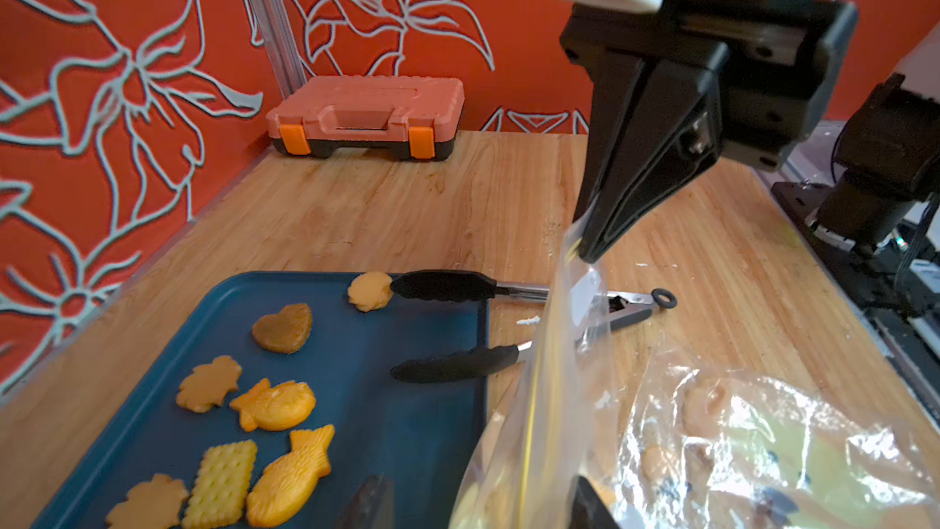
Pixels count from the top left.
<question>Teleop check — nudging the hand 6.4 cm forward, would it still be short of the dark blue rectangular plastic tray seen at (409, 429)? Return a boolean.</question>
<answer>true</answer>
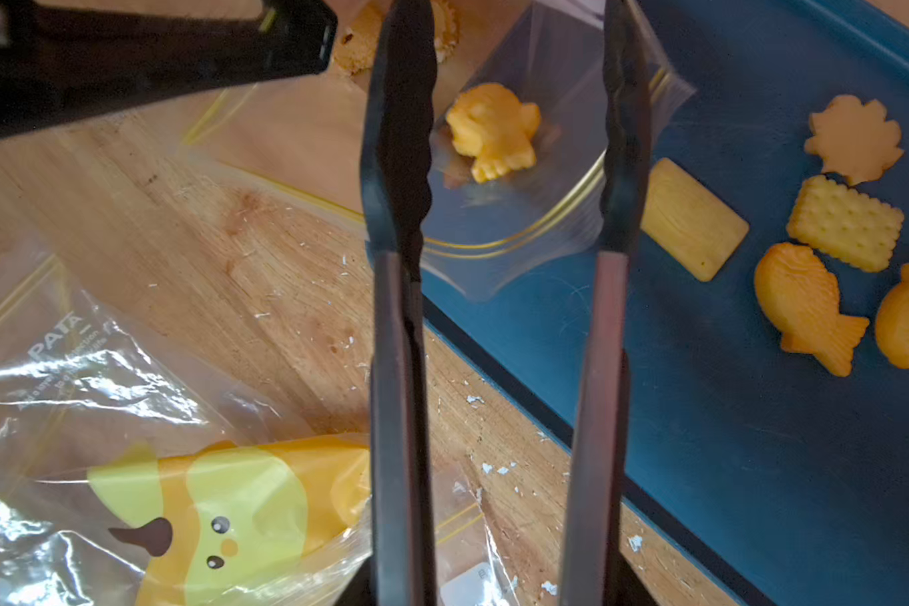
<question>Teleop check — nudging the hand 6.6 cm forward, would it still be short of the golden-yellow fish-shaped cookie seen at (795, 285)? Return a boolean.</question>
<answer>true</answer>
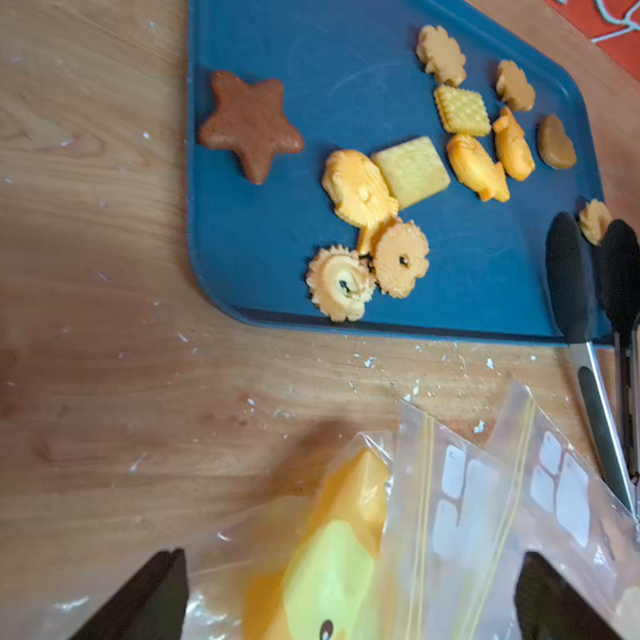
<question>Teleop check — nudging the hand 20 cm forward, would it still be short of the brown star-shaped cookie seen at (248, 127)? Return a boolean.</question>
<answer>false</answer>
